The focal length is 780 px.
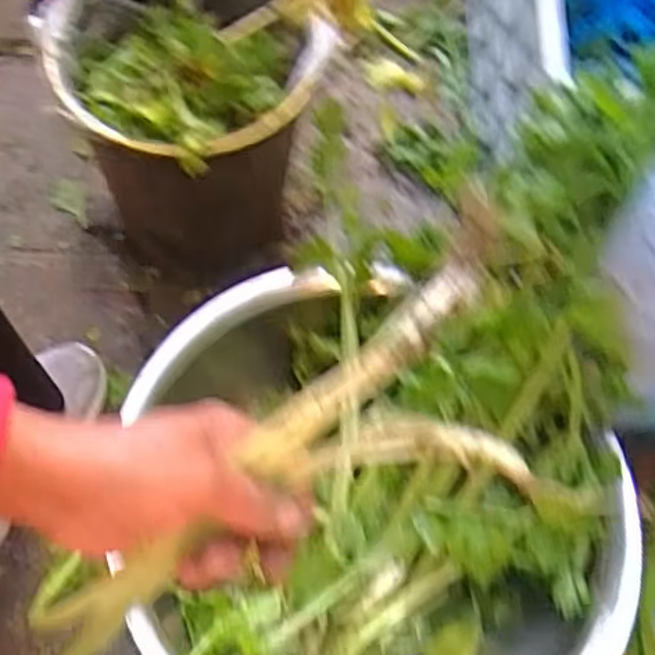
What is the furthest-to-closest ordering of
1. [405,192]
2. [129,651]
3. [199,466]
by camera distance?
[405,192]
[129,651]
[199,466]

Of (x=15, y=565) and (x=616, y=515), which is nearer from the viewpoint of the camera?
(x=616, y=515)

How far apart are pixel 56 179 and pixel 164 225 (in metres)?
0.21

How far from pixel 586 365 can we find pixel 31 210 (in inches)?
24.58

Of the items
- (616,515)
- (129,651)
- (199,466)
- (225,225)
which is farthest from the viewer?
(225,225)

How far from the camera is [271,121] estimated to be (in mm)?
663

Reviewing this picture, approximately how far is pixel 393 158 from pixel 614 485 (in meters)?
0.47

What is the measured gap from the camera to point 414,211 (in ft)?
3.13

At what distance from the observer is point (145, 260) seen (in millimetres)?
875

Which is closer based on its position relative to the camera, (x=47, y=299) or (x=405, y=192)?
(x=47, y=299)

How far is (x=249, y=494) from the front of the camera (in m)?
0.34

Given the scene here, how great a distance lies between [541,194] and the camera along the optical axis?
2.112ft

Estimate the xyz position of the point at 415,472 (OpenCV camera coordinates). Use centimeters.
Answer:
(7.4, 12.7, 70.1)

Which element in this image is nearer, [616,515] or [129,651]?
[616,515]

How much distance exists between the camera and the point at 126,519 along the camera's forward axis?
12.84 inches

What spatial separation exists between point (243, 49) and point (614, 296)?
1.298ft

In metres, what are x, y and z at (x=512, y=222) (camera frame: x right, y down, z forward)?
(0.148, -0.086, 0.665)

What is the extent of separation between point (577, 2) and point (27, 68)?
65.8cm

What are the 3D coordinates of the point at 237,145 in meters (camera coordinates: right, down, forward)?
(-0.076, -0.153, 0.651)

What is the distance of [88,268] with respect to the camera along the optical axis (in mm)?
872

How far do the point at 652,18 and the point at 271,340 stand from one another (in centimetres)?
50.5

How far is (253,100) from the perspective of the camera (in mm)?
704

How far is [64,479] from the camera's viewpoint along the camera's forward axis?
0.31 m
